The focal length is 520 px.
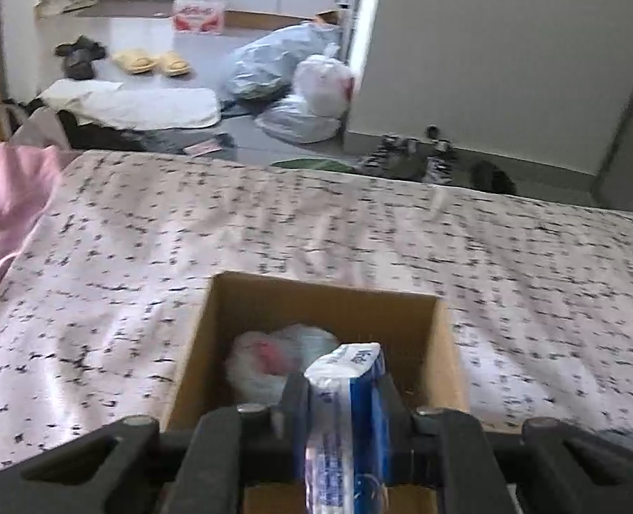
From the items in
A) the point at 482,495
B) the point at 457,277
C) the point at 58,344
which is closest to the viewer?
the point at 482,495

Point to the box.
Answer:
[422,318]

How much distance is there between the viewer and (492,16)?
1.349m

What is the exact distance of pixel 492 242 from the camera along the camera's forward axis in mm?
572

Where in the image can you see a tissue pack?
(349, 426)

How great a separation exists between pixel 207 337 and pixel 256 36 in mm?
2358

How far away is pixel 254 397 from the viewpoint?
0.291m

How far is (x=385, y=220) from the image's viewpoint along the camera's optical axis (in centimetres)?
57.6

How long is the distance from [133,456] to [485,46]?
158.5cm

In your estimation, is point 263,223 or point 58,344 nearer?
point 58,344

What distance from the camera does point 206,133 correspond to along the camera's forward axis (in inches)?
62.88

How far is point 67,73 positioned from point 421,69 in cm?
139.6

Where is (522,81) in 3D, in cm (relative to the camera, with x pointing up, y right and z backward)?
(55.9, 64.8, -148.3)

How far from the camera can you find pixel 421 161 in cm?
151.6

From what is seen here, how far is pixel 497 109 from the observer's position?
1.551 meters

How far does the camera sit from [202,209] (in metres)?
0.543

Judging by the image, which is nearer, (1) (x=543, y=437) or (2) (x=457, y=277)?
(1) (x=543, y=437)

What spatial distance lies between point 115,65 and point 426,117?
131.7 cm

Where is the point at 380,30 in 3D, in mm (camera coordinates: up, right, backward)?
(659, 182, -1400)
